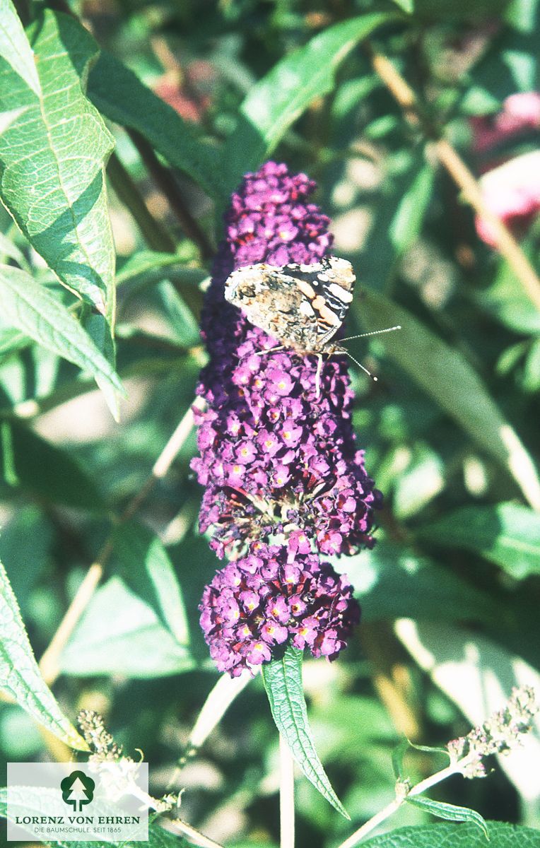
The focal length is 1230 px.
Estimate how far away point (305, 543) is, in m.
0.315
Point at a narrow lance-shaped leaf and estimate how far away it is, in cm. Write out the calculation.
Position in the image: (290, 92)
Edge pixels: (224, 167), (377, 13)
Span in pixels = sqrt((377 - 224)^2 + (167 - 13)^2) = 217 px
True span: about 6.9 cm
Depth = focal length * true span / span in pixels = 1230 * 6.9 / 217 = 39.1 cm
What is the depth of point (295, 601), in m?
0.306
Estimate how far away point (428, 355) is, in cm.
42.3
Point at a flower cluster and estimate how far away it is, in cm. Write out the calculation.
Position in the image: (276, 450)
Edge pixels: (268, 162), (268, 658)
Span in pixels = 658 - 162 = 496 px
True span: about 13.1 cm
Depth = focal length * true span / span in pixels = 1230 * 13.1 / 496 = 32.5 cm
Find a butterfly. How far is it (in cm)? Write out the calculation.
Position in the image: (297, 304)
Edge pixels: (226, 280), (398, 327)
Span in pixels = sqrt((398 - 226)^2 + (327 - 280)^2) = 178 px
True span: about 4.8 cm
Depth = focal length * true span / span in pixels = 1230 * 4.8 / 178 = 33.2 cm
